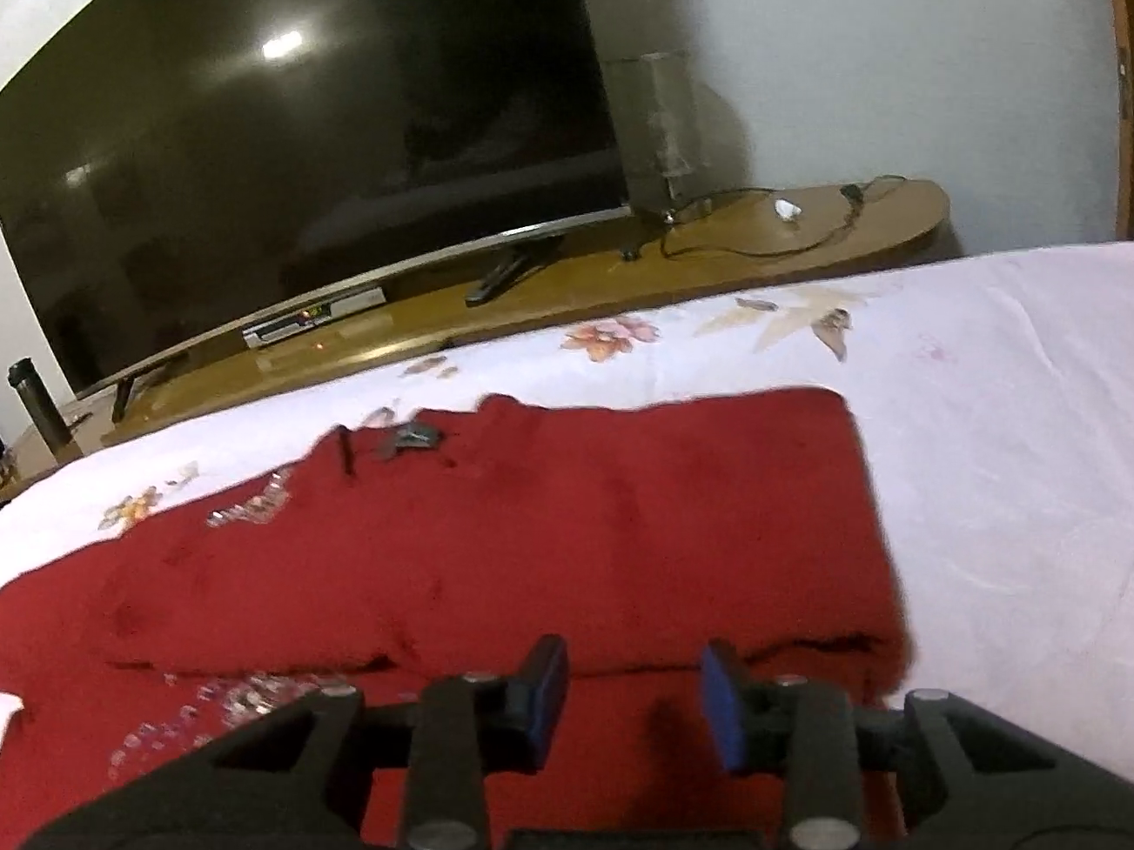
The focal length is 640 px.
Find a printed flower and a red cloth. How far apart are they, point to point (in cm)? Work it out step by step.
Printed flower: pixel (601, 338), depth ≈ 43.8 cm
Red cloth: pixel (640, 534), depth ≈ 25.5 cm
Difference across the image ≈ 12.8 cm
Depth difference = 43.8 − 25.5 = 18.3 cm
Total distance = √(difference across the image² + depth difference²) = √(12.8² + 18.3²) = 22.3 cm
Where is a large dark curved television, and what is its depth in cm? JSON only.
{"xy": [302, 106], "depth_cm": 70.6}
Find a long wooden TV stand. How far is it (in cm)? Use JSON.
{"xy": [592, 279], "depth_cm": 81.1}
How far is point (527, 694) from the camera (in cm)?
9.9
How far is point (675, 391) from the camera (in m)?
0.359
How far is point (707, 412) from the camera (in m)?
0.313
